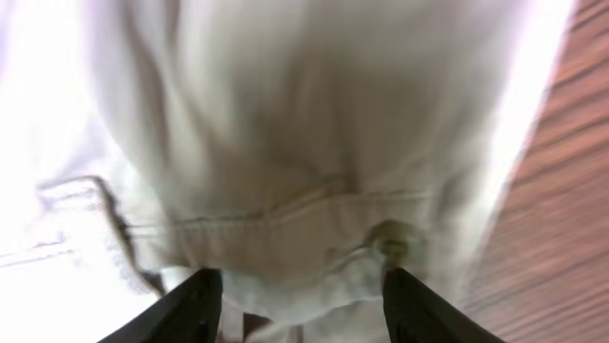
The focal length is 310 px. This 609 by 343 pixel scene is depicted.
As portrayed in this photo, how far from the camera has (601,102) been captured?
10.1 centimetres

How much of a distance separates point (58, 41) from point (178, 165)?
0.059 metres

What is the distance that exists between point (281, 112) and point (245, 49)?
0.96 inches

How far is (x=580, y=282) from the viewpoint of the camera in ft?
0.390

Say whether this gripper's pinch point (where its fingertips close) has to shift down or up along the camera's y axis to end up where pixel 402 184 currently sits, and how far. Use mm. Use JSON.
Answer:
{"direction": "up", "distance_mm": 30}

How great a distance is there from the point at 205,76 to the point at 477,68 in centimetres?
9.2

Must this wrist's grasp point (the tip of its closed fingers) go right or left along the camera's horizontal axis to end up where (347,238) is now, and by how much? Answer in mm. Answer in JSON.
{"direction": "right", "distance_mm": 18}

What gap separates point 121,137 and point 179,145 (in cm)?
2.3

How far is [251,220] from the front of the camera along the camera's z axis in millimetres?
119

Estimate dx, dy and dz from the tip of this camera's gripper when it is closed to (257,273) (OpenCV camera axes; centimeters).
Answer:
(-1.8, 0.7, 2.9)

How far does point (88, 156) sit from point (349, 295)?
11.7cm

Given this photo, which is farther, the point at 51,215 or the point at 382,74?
the point at 51,215

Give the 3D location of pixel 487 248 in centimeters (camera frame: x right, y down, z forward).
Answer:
(7.1, 3.0, 11.8)

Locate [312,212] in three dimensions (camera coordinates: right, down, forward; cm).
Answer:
(0.4, 1.6, 11.7)

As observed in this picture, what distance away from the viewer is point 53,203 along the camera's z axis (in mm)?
123

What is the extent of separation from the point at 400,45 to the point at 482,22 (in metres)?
0.026

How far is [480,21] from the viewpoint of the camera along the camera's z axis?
0.319ft

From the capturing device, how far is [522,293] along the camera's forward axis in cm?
12.2

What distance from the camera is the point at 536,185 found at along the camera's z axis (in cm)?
11.0

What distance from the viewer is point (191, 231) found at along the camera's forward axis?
4.82 inches

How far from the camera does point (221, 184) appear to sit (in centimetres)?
11.8

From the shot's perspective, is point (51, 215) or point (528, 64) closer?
point (528, 64)

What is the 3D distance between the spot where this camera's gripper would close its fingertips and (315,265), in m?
0.027

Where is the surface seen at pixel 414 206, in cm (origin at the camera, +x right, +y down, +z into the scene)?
(4.2, 1.3, 11.4)
